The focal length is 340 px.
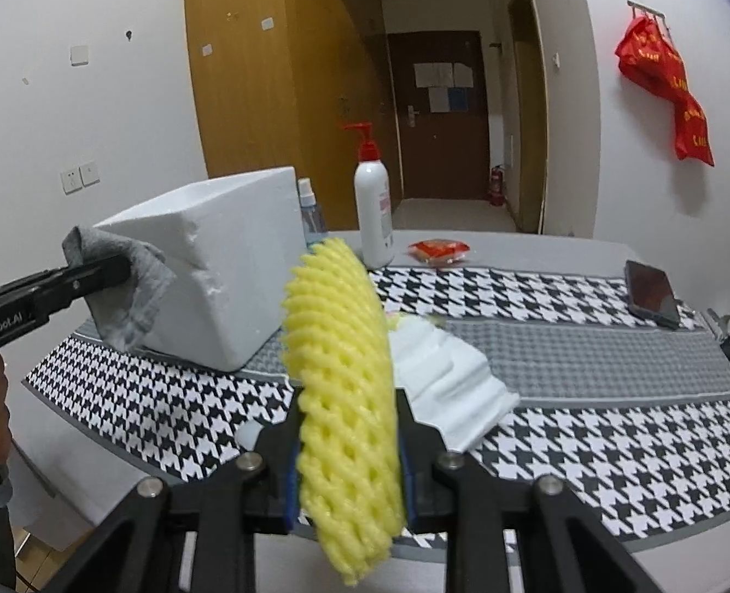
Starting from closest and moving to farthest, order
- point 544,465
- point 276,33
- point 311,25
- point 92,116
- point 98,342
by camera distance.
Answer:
1. point 544,465
2. point 98,342
3. point 92,116
4. point 276,33
5. point 311,25

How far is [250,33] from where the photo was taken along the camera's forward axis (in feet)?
3.75

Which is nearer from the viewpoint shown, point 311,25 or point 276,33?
point 276,33

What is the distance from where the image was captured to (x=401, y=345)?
9.11 inches

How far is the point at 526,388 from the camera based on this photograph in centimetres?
24.6

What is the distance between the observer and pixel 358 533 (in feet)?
0.22

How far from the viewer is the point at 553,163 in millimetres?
1639

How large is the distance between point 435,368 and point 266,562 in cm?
16.2

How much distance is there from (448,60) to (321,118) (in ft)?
8.14

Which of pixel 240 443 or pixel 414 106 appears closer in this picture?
pixel 240 443

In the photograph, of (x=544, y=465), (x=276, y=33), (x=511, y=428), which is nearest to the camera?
(x=544, y=465)

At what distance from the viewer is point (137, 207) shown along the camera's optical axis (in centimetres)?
31.8

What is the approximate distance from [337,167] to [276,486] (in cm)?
194.7

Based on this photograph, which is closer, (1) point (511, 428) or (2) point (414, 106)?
(1) point (511, 428)

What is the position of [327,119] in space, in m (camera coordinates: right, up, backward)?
(-0.196, 0.977, -1.653)

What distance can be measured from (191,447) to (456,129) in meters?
3.92

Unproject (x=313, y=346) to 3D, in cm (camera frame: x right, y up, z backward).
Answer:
(-1.6, -1.6, -10.5)

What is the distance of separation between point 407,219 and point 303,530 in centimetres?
317.9

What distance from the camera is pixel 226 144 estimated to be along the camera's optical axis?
1.47m

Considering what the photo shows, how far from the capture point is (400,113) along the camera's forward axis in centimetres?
343.2

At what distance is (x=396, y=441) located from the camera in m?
0.09

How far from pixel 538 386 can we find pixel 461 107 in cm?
381.7

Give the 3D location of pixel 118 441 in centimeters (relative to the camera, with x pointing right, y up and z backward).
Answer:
(-22.0, -12.9, -21.9)
